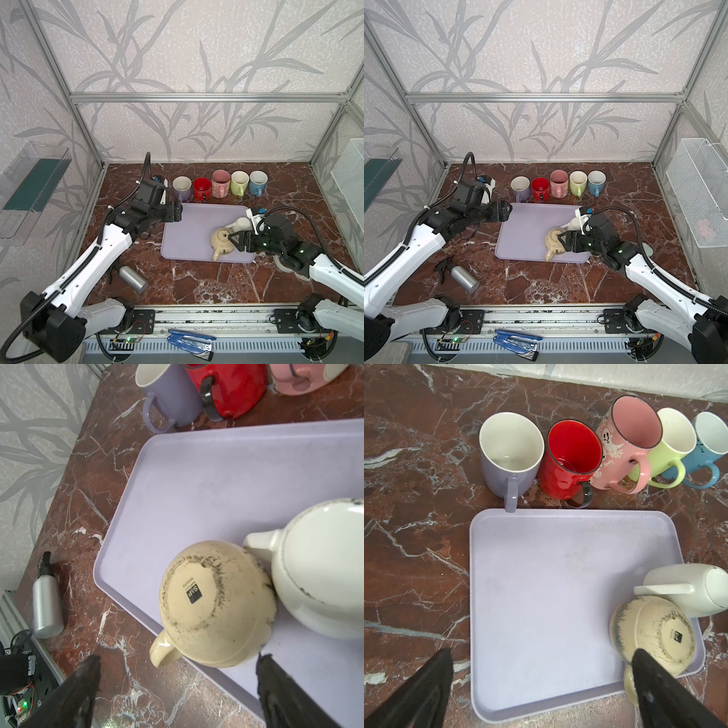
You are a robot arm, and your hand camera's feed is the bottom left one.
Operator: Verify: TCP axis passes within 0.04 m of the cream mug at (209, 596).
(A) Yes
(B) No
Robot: (A)
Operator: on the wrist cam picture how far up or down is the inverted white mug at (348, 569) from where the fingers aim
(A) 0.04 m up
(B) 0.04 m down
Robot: (A)
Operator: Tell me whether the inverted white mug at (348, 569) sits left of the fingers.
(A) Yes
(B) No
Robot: (B)
